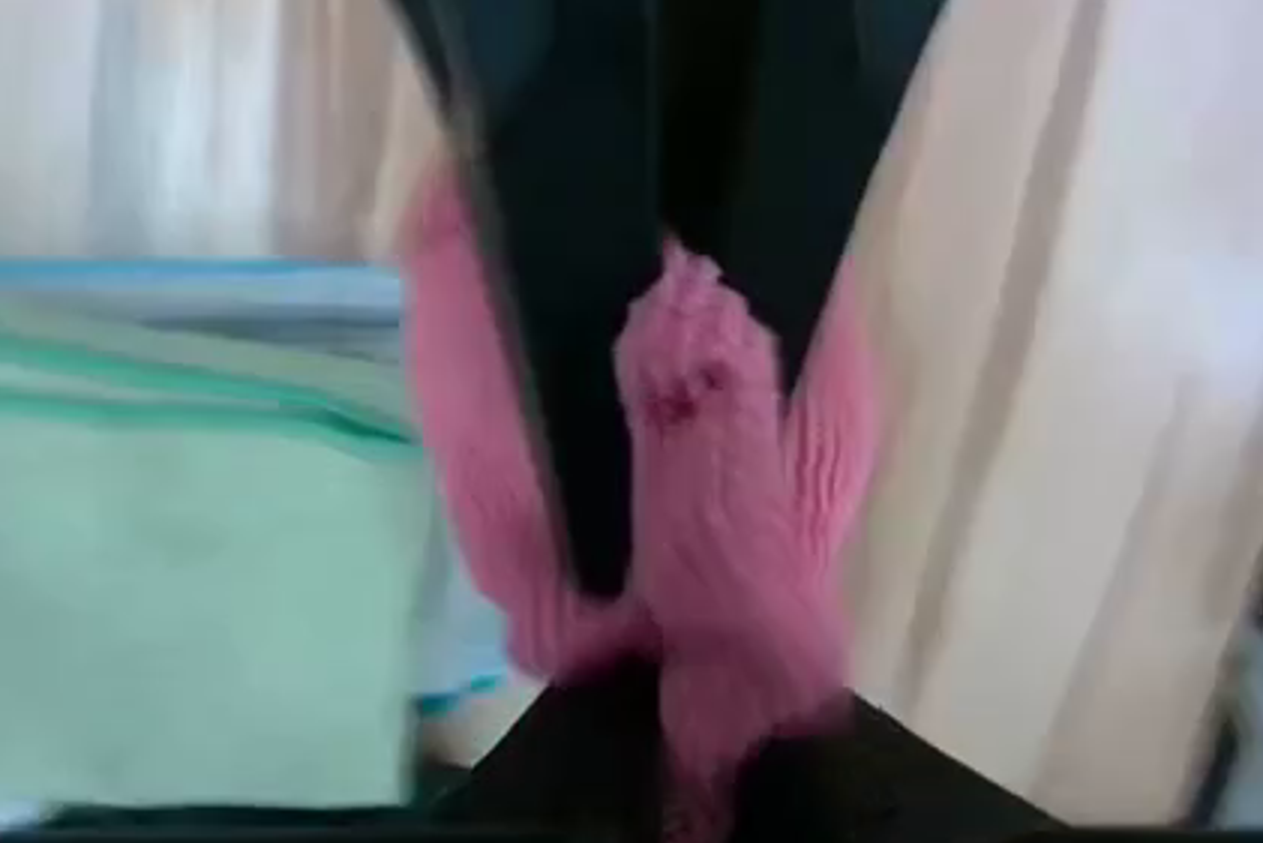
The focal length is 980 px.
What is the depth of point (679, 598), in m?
0.080
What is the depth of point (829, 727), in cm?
7.2
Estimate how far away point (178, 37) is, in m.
0.292
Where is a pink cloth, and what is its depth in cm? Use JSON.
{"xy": [751, 472], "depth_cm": 7.8}
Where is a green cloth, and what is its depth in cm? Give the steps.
Location: (91, 532)
Endpoints: (47, 799), (98, 321)
Size in the image = √((98 − 47)² + (799 − 321)²) = 481 px
Real size ≈ 13.5 cm
Distance = focal length × real size / size in the image = 980 × 13.5 / 481 = 27.5 cm
